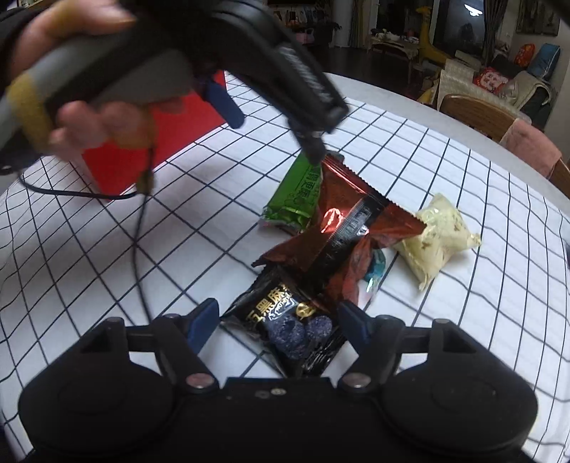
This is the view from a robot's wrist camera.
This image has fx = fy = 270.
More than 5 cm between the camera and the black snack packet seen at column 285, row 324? yes
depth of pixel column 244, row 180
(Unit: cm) 26.7 cm
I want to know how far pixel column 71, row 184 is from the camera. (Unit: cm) 28.1 cm
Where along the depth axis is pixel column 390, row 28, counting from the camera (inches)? 118.6 in
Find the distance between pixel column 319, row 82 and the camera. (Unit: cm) 11.1 cm
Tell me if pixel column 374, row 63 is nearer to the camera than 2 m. no
